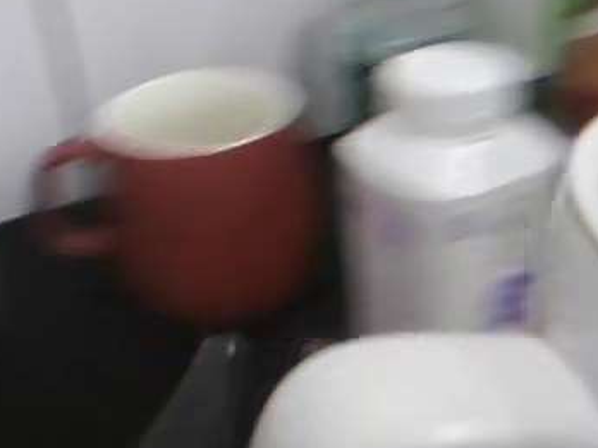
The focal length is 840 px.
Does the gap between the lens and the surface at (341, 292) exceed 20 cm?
yes
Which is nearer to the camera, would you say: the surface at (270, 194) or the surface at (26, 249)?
the surface at (270, 194)
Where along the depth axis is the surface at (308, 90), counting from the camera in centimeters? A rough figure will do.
approx. 46 cm
